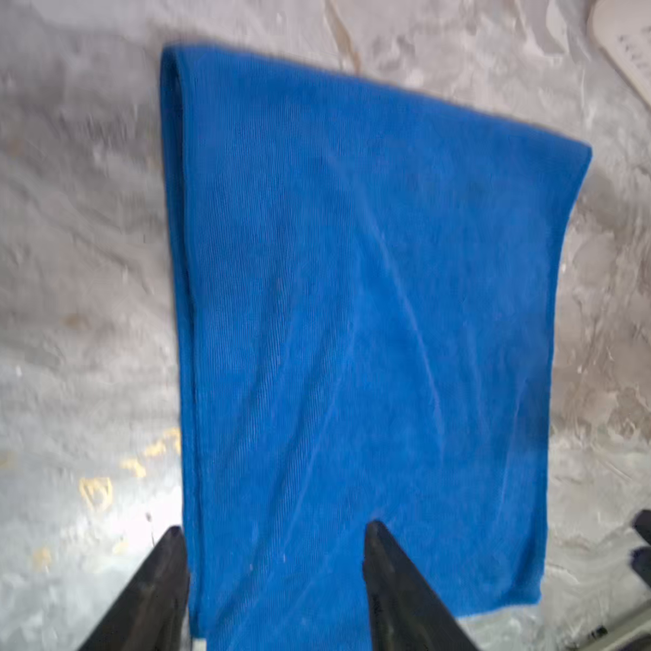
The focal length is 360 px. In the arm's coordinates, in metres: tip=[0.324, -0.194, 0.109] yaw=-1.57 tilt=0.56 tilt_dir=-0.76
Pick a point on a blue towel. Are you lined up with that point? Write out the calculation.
Blue towel: pixel (369, 211)
Going straight down, the gripper lands at: (195, 430)
Offset right in the picture ≈ 0.100 m
Offset up in the picture ≈ 0.108 m
Picture right, in the arm's axes = (cos(yaw), sin(yaw)) = (cos(-1.57), sin(-1.57)) = (0.001, -1.000)
Picture up, in the arm's axes = (-sin(yaw), cos(yaw)) = (1.000, 0.001)
Move = offset right * picture right + offset up * picture up = 0.100 * (0.001, -1.000) + 0.108 * (1.000, 0.001) = (0.108, -0.100) m
Goal = tip + move = (0.324, -0.194) + (0.108, -0.100) = (0.432, -0.294) m
Length of the move = sqrt(0.108^2 + (-0.100)^2) = 0.147 m
Lined up (within 0.02 m)? 0.147 >= 0.02, so no
